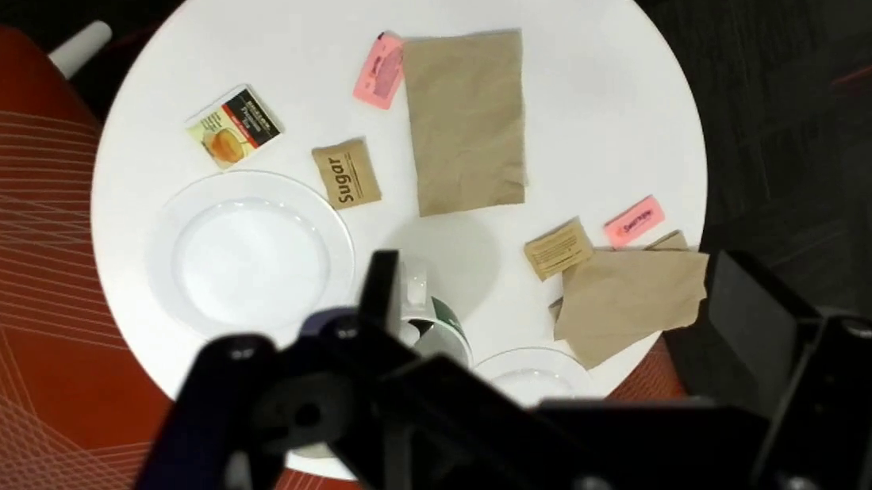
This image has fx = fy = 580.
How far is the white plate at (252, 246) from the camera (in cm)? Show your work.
Real size ~ 18.5 cm
Opposite edges: (150, 245), (354, 269)
Size in pixels = sqrt((354 - 150)**2 + (269 - 245)**2) = 205 px
Depth = focal length * real size / size in pixels = 580 * 18.5 / 205 = 52.3 cm
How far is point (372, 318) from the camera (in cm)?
12.2
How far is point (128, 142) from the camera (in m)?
0.494
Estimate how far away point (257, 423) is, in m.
0.097
